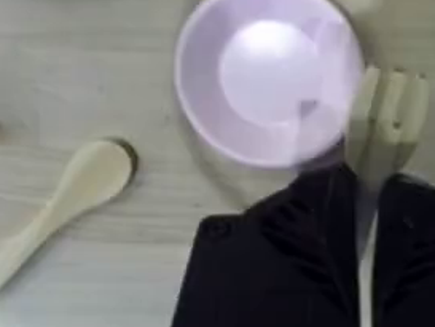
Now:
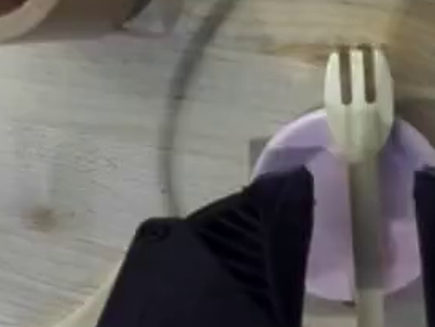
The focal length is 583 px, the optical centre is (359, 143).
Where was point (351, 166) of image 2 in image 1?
moved
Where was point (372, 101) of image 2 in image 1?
moved
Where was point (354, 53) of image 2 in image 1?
moved
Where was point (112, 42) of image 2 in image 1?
out of view
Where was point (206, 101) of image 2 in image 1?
out of view
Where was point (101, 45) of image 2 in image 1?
out of view
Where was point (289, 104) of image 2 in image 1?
out of view
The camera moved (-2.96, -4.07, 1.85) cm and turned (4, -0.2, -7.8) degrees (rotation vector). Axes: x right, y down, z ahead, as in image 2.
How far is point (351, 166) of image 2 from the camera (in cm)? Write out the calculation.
Same point in image 1: it moved, so can't triangulate
Depth ~ 22.1 cm
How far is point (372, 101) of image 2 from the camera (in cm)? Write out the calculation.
Same point in image 1: it moved, so can't triangulate
Depth ~ 21.2 cm
